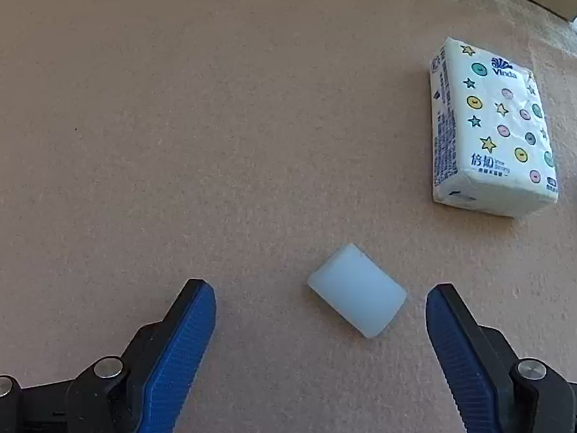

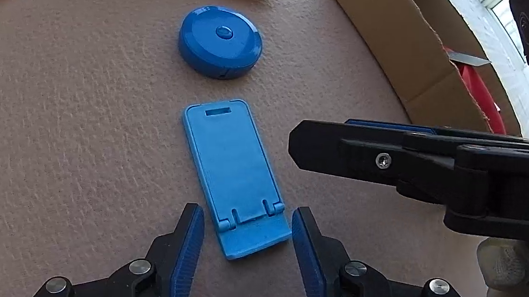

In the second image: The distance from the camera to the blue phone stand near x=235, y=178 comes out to 13.6 centimetres.
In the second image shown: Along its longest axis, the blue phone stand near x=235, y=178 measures 7.7 centimetres.
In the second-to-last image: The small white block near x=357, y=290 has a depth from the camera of 13.0 centimetres.
